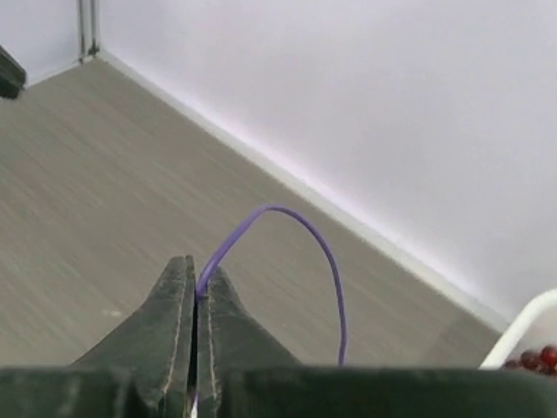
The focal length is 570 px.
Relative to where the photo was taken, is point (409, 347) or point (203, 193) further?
point (203, 193)

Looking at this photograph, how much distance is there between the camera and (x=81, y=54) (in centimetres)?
102.1

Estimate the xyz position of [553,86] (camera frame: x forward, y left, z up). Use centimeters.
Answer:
(60.0, -27.2, 12.2)

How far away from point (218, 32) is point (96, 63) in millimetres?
269

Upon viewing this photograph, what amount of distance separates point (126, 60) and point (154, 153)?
25.4 cm

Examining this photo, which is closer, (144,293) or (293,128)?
(144,293)

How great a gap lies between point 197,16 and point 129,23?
0.560 ft

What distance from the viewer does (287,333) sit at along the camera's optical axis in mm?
672

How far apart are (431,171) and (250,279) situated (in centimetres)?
26.3

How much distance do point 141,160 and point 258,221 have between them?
0.199 m

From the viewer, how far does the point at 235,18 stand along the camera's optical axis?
79.9 centimetres

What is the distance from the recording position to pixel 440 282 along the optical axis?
0.785 meters

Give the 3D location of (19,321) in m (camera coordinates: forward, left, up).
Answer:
(0.610, 0.292, -0.127)

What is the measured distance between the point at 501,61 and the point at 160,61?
0.548m

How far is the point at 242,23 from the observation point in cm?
79.8

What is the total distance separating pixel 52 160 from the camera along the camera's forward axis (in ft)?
2.590

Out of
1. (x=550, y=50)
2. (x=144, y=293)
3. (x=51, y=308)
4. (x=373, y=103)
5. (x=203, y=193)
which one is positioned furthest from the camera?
(x=203, y=193)

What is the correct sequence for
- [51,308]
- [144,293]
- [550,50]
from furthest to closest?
[144,293] > [51,308] > [550,50]

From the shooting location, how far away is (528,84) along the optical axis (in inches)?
24.15

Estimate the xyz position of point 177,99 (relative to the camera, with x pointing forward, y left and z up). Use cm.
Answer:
(94.5, 17.1, 18.5)

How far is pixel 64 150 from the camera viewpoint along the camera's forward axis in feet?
2.651

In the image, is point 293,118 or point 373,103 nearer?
point 373,103

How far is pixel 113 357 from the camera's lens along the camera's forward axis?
0.082 meters
